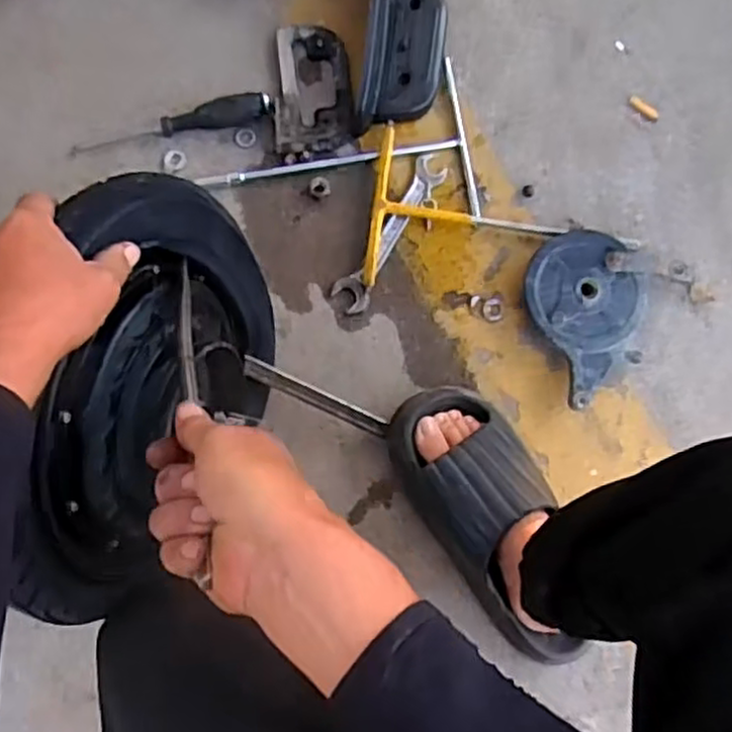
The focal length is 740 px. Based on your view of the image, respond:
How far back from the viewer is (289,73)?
2.588 feet

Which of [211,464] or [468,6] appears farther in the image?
[468,6]

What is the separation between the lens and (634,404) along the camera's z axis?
2.523 ft

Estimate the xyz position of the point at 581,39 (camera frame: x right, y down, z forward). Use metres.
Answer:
(0.235, -0.356, 0.818)

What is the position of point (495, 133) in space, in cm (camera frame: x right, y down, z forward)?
(13.9, -24.8, 79.9)

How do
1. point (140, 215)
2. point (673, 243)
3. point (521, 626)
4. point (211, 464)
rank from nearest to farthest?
1. point (211, 464)
2. point (140, 215)
3. point (521, 626)
4. point (673, 243)

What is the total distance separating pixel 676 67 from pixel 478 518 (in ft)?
1.751

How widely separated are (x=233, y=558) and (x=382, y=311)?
0.458m

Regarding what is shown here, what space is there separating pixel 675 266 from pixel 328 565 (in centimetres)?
58.6

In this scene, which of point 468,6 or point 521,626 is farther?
point 468,6

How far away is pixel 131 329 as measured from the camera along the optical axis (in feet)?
1.660

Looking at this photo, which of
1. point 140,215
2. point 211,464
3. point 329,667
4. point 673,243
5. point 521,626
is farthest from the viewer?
point 673,243

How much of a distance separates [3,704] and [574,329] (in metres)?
0.655

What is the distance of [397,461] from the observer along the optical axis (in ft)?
2.348

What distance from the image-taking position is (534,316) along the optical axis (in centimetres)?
75.3

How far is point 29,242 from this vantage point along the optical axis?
404 millimetres

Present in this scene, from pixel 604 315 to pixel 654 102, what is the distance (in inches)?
9.90

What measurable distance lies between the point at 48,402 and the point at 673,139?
68.4 cm

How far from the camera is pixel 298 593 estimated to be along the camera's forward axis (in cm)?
32.1

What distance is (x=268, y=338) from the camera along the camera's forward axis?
2.322 ft

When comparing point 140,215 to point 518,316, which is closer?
point 140,215

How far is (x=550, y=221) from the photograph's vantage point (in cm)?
79.0

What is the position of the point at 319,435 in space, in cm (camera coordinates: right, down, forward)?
(-4.7, 7.0, 74.9)
